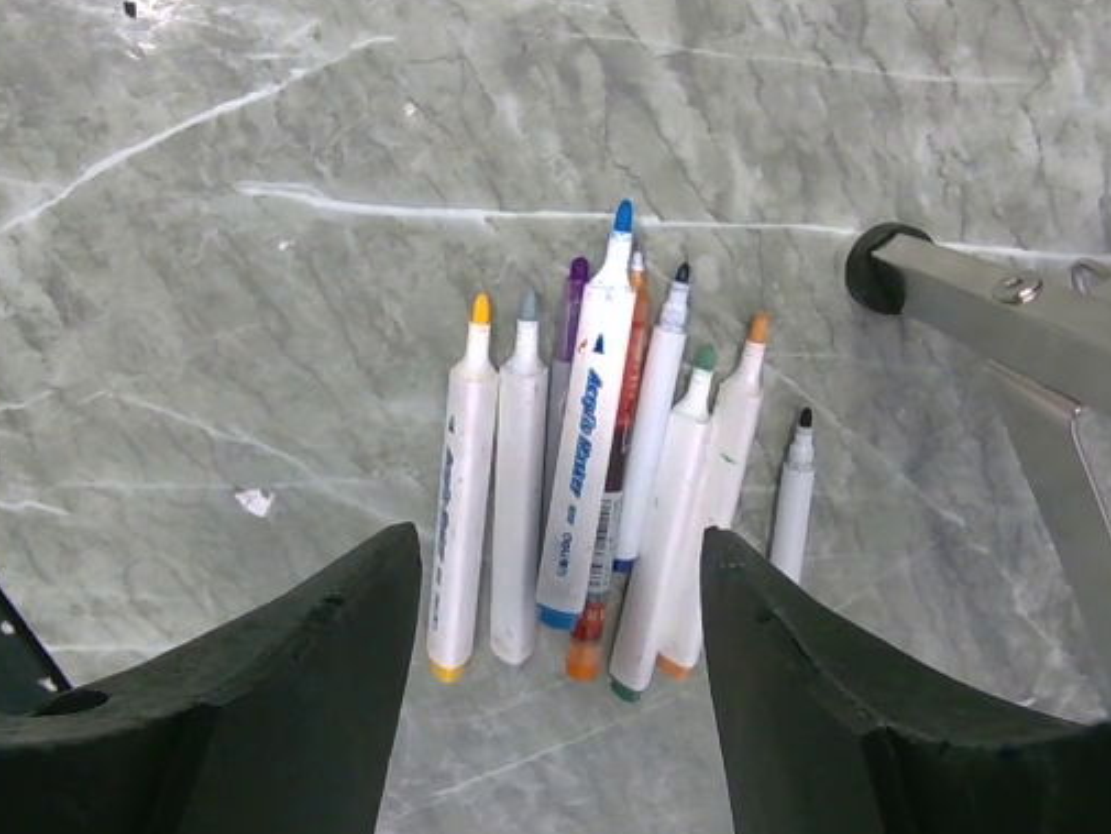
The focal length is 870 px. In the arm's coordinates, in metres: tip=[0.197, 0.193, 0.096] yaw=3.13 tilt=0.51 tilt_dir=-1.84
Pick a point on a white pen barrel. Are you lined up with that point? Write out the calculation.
White pen barrel: at (522, 390)
Spot straight below the gripper: (524, 400)
Offset right in the image ≈ 0.000 m
Offset up in the image ≈ 0.003 m
Image right, in the arm's axes = (cos(yaw), sin(yaw)) = (cos(3.13), sin(3.13)) = (-1.000, 0.012)
Image up, in the arm's axes = (-sin(yaw), cos(yaw)) = (-0.012, -1.000)
Move = offset right × image right + offset up × image up = 0.000 × (-1.000, 0.012) + 0.003 × (-0.012, -1.000) = (0.000, -0.003) m
Goal = tip + move = (0.197, 0.193) + (0.000, -0.003) = (0.197, 0.190) m
Length of the move = √(0.000² + (-0.003)²) = 0.003 m
Lined up (within 0.02 m)? 0.003 < 0.02, so yes
